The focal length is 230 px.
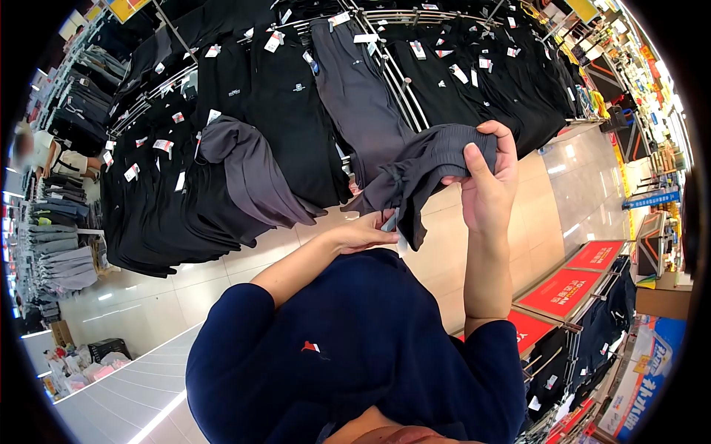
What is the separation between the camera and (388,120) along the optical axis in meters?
0.736

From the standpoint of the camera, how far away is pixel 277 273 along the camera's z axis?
404mm

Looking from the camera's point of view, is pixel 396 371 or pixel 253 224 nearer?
pixel 396 371

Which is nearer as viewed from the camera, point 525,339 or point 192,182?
point 192,182

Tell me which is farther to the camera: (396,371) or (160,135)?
(160,135)

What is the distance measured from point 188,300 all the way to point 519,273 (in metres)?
2.724

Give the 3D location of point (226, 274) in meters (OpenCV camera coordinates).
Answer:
(-0.870, 0.363, 1.374)

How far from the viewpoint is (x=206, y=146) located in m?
0.652

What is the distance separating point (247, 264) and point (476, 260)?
4.564ft

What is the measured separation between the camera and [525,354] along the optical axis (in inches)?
31.35

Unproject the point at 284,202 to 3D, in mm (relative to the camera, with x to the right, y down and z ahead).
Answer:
(-211, -63, 683)

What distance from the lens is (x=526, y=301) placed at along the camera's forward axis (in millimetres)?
1232

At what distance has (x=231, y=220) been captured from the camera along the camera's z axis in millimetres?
674

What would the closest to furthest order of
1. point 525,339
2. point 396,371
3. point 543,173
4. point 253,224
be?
point 396,371 → point 253,224 → point 525,339 → point 543,173

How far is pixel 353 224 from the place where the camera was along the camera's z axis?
41.3 cm

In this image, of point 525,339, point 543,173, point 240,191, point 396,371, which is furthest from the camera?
point 543,173

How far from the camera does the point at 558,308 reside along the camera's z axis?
949 millimetres

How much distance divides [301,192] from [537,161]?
6.944 feet

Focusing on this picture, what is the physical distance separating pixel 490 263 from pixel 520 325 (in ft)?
4.332

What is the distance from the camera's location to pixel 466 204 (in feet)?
0.845

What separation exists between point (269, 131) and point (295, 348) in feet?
2.284

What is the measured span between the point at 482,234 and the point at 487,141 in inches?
4.33

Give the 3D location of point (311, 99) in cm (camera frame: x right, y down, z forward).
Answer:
(-14.8, -44.9, 73.5)
